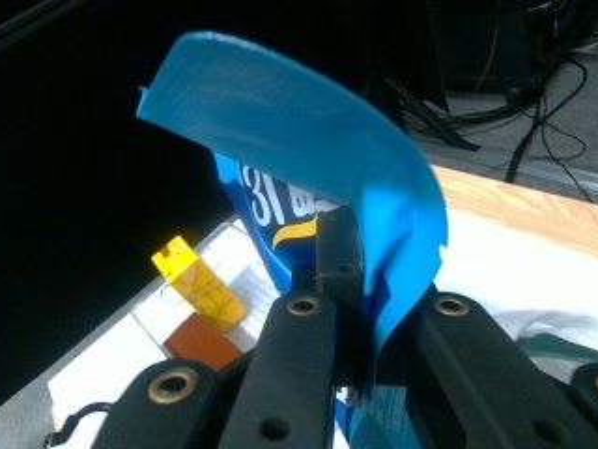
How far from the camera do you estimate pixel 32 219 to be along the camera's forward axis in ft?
3.710

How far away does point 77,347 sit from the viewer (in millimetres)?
1422

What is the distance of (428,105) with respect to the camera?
163.8cm

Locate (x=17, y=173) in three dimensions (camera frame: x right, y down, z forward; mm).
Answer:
(-722, -132, 1063)

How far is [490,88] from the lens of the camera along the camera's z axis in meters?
1.612

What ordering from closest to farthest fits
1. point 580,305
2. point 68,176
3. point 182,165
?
point 580,305 < point 68,176 < point 182,165

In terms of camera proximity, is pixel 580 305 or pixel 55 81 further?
pixel 55 81

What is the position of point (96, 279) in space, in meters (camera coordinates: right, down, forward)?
(-0.645, 0.176, 1.315)

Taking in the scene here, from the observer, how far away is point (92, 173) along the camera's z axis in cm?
117.1

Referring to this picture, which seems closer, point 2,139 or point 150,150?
point 2,139

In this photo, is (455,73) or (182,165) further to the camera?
(455,73)

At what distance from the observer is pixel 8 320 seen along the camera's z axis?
120.3 centimetres

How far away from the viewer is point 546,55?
1530 millimetres

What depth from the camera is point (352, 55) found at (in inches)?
60.23

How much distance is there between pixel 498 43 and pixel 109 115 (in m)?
1.316

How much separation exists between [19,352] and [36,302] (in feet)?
0.588

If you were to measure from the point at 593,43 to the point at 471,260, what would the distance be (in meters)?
1.779

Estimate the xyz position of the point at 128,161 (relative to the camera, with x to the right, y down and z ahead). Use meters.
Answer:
(-0.504, -0.185, 1.216)

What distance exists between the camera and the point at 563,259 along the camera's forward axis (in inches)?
14.85

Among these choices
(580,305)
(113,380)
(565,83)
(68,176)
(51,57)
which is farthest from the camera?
(565,83)

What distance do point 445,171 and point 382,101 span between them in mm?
1129

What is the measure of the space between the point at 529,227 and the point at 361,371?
0.433 m

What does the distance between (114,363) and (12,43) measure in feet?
2.738
